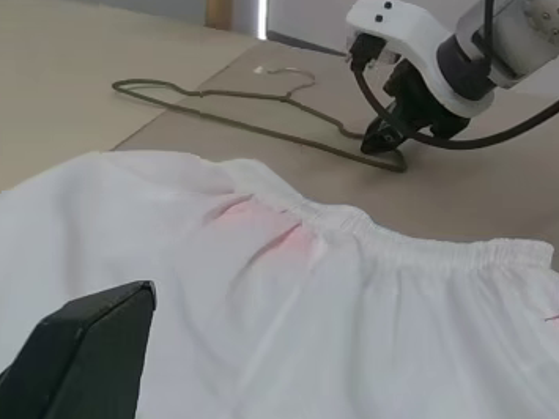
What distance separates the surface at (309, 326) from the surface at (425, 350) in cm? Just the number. 6.1
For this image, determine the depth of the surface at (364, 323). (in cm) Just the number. 31.9
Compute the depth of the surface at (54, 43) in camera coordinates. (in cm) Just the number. 68.2
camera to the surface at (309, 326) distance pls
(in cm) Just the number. 30.8
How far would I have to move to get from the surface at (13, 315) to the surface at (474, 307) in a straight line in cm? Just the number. 24.2
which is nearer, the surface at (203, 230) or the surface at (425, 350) surface at (425, 350)
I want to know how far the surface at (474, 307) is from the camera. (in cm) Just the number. 33.7
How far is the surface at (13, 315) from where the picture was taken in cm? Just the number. 29.9
